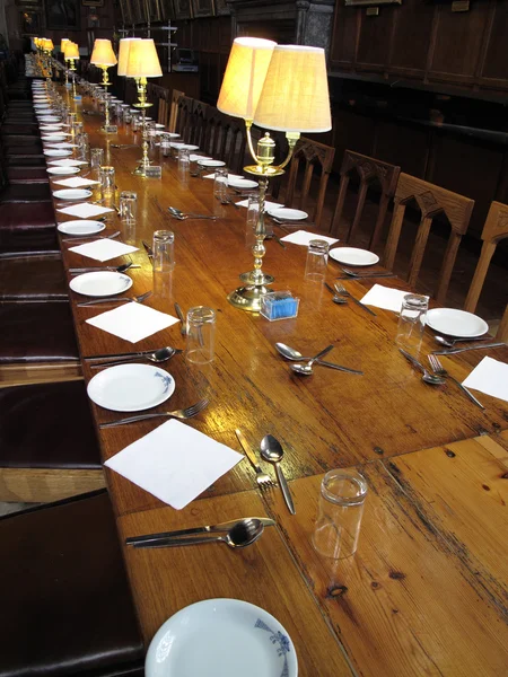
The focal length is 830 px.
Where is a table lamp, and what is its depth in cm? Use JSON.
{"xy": [271, 107], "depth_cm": 162.0}
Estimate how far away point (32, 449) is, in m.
1.681
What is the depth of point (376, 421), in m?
1.408
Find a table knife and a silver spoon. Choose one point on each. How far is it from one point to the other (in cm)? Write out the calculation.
Table knife: at (195, 530), depth ≈ 116.6 cm
Silver spoon: at (230, 537), depth ≈ 115.8 cm
Offset across the image ≈ 5.0 cm
Depth offset = 116.6 − 115.8 = 0.8 cm
Distance = √(offset across the image² + depth offset²) = √(5.0² + 0.8²) = 5.1 cm
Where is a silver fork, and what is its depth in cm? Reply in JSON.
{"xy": [165, 414], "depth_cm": 139.0}
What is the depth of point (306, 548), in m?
1.150
